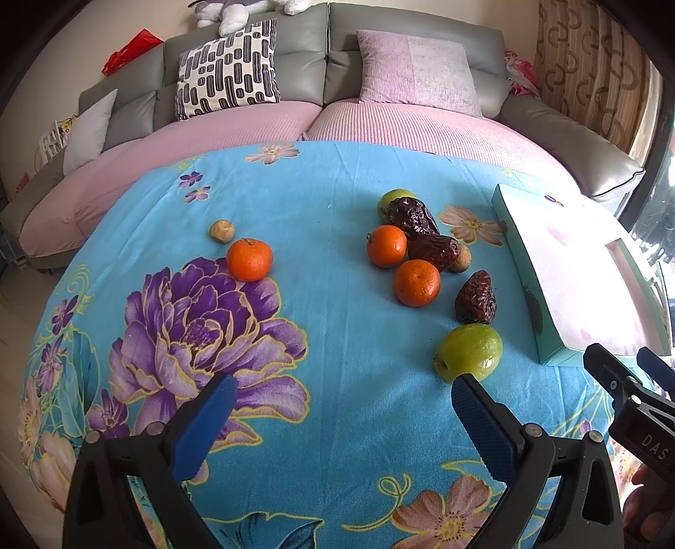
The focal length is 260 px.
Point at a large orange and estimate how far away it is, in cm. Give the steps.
Location: (416, 279)
Opposite edges: (416, 259), (416, 306)
Size in pixels = 306 − 259 = 47 px
Physical size ≈ 3.5 cm
Distance = focal length × physical size / size in pixels = 260 × 3.5 / 47 = 19.4 cm
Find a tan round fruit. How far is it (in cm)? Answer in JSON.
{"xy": [221, 231], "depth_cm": 22.7}
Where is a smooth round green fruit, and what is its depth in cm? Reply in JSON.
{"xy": [472, 349], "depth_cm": 14.0}
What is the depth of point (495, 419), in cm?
7.0
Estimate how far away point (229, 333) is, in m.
0.174
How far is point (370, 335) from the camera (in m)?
0.177
